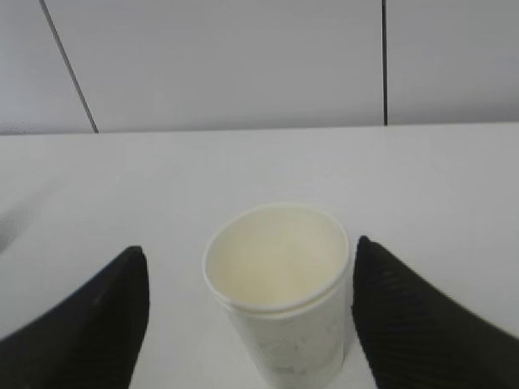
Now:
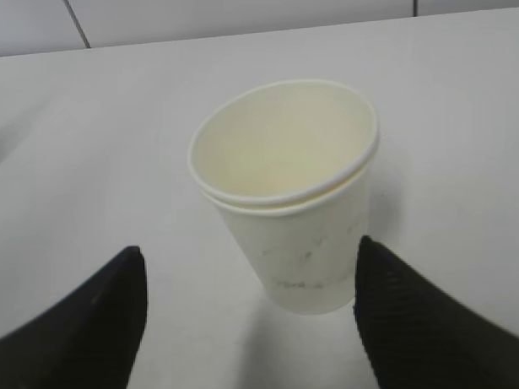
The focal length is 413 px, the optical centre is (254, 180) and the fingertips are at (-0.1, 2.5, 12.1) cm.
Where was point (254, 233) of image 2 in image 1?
[255, 331]
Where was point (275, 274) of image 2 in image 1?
[269, 362]
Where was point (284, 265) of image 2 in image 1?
[277, 355]
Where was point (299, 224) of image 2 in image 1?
[290, 324]
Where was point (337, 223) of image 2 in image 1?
[320, 321]
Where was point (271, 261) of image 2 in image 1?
[267, 352]
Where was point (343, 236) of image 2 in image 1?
[324, 334]
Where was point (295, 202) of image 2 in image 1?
[288, 309]
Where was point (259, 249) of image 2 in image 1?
[257, 342]
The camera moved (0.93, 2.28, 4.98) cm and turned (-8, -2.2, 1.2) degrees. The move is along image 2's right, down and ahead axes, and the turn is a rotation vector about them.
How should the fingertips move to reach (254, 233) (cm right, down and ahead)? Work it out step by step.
In image 1: (255, 331)
Lens distortion: small
With the camera's turn undone = (255, 331) rotated by (8, 2.2, -1.2) degrees = (273, 268)
Disparity in y = 268 - 233 = 35 px
Pixels from centre = 268 - 180 = 88 px
Depth = (focal length * move down - pixels from centre * move ahead) / disparity = (413 * 2.28 - 88 * 4.98) / 35 = (941.64 - 438.24) / 35 = 503.4 / 35 = 14.4 cm
Right of the camera = (x - centre x) * depth / focal length = (254 - 254) * 14.4 / 413 = 0.0 cm
Down from the camera = (y - centre y) * depth / focal length = (233 - 180) * 14.4 / 413 = 1.8 cm
Offset = (right, down, depth) - fingertips = (0.0, 1.8, 14.4) - (-0.1, 2.5, 12.1) = (0.1, -0.7, 2.3) cm
Between the fingers? no
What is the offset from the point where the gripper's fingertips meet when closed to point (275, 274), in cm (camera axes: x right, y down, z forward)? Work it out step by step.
In image 1: (269, 362)
Lens distortion: small, but the point shifts too little to triangulate reliably
Depth by eye: about 17.5 cm
Right of the camera = (x - centre x) * depth / focal length = (275 - 254) * 17.5 / 413 = 0.9 cm
Down from the camera = (y - centre y) * depth / focal length = (274 - 180) * 17.5 / 413 = 4.0 cm
Offset = (right, down, depth) - fingertips = (0.9, 4.0, 17.5) - (-0.1, 2.5, 12.1) = (1.0, 1.5, 5.4) cm
Between the fingers? no
